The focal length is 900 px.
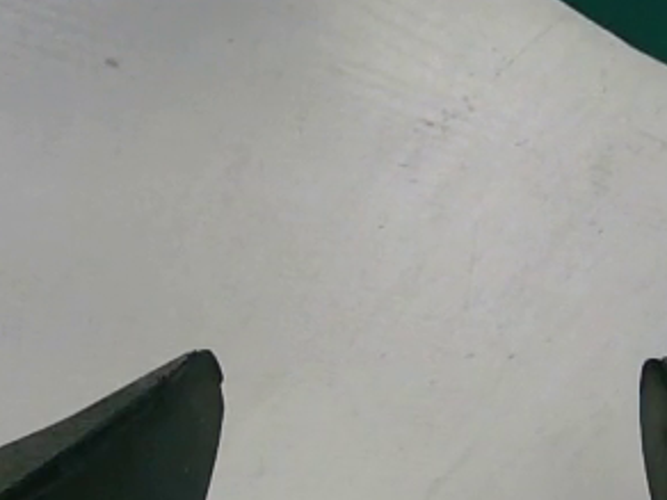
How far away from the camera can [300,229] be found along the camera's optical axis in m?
0.31

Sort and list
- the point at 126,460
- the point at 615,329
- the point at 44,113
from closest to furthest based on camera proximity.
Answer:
the point at 126,460 < the point at 44,113 < the point at 615,329

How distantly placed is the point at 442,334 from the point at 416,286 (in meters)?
0.04

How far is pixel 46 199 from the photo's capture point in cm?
27.0

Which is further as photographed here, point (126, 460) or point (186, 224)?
point (186, 224)

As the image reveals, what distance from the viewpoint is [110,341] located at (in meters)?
0.31

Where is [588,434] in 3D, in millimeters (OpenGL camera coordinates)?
(140, -102, -481)

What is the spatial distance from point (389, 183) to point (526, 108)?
0.06 m

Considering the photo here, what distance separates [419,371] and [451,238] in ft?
0.24

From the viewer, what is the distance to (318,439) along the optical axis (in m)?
0.39

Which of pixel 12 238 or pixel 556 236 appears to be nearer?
pixel 12 238

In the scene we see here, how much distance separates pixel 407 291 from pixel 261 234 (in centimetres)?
7.2

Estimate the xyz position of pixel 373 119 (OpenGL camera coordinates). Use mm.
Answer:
(13, 42, -290)

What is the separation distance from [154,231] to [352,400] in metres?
0.13

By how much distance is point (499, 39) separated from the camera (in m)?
0.29

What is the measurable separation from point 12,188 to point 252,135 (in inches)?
2.68

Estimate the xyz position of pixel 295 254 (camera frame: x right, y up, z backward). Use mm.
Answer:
(-12, -2, -316)

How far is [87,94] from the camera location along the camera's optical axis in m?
0.25

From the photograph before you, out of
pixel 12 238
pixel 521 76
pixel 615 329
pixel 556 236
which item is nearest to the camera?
pixel 12 238

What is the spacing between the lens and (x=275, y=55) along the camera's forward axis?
0.861ft

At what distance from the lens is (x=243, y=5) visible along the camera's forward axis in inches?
9.81

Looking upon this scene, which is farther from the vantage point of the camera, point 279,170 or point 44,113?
point 279,170

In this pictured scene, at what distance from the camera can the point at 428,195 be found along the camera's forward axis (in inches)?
12.58
